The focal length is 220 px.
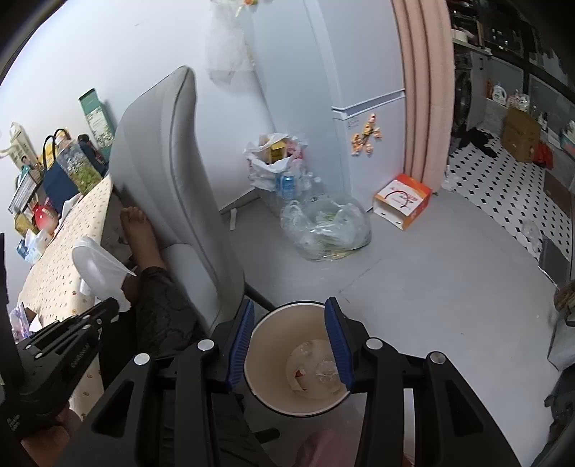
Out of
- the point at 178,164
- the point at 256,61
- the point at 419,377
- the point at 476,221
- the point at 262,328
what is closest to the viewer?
the point at 419,377

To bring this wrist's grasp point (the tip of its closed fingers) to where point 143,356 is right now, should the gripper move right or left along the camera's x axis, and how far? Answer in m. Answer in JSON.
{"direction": "left", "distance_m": 0.055}

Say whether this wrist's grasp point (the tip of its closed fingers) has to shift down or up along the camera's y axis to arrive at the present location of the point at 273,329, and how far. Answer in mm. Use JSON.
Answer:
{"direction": "down", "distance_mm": 158}

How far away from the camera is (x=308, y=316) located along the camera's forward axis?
49.0 cm

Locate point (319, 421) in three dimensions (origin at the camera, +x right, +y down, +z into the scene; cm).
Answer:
(11.3, 61.2, 58.4)

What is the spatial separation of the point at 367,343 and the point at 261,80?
1132mm

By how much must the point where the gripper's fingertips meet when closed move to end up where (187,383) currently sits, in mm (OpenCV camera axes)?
(-33, 7, -74)

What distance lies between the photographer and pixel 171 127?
0.261 meters

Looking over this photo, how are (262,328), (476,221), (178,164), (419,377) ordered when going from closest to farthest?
(419,377) < (178,164) < (262,328) < (476,221)

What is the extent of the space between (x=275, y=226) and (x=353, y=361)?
1.136 meters

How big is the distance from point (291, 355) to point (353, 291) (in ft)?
1.321

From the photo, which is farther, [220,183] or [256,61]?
[220,183]

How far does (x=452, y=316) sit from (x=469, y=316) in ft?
0.291

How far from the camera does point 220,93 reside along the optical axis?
84.8cm

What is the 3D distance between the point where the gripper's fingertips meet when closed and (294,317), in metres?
0.382

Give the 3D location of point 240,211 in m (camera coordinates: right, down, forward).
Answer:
(-0.287, -0.219, 1.344)

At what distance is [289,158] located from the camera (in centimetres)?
93.7

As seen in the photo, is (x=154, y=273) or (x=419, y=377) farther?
(x=154, y=273)

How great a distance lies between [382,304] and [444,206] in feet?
2.265

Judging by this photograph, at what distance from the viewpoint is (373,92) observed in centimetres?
63.9

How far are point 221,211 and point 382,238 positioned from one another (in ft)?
3.085

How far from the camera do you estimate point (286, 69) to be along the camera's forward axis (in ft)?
2.160

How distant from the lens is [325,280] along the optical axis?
92.9 centimetres

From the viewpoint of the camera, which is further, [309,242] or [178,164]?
[309,242]

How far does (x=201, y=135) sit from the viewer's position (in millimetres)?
961

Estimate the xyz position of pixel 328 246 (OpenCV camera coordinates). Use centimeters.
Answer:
(17.4, 0.0, 91.6)

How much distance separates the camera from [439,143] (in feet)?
2.488
